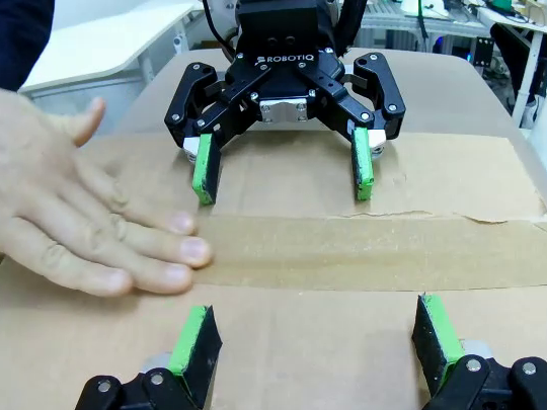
Give a pixel on the tape, and its distance along the optical axis in centimetres. If something is missing from the image, reply "NOT_FOUND". (388, 254), 16.9 cm
Depth reading at pixel (29, 398), in centimetres? Tell me briefly. Its depth is about 12.0 cm.
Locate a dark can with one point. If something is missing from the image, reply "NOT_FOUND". NOT_FOUND
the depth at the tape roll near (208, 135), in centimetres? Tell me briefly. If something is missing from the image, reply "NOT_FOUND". NOT_FOUND
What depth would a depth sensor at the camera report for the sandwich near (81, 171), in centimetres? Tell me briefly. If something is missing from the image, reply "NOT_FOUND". NOT_FOUND
Pixel (365, 68) is how far from the camera, in centimetres? Tell me briefly. Looks like 22.6 cm.
